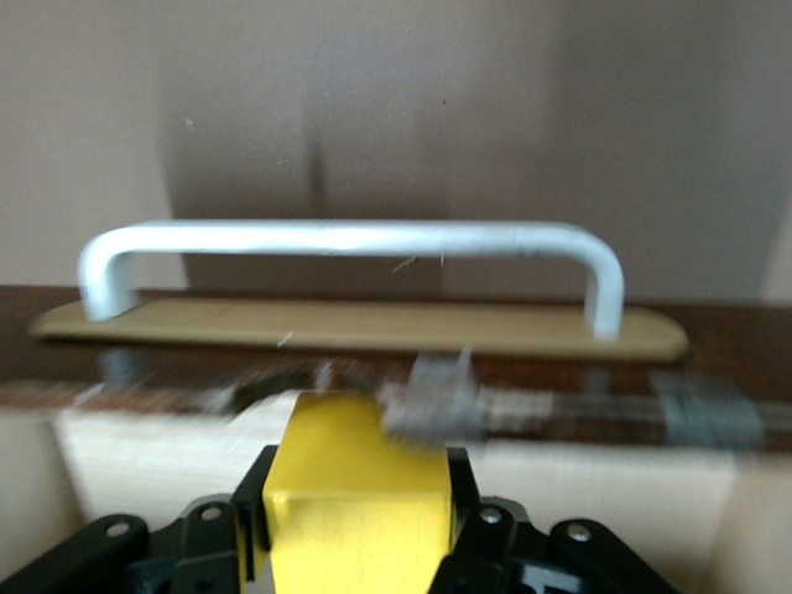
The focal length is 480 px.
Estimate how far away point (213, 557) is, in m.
0.096
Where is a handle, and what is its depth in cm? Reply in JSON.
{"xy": [353, 238], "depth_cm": 14.4}
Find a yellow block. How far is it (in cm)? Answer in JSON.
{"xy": [359, 507], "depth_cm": 11.8}
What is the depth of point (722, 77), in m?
0.247
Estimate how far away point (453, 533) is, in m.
0.122
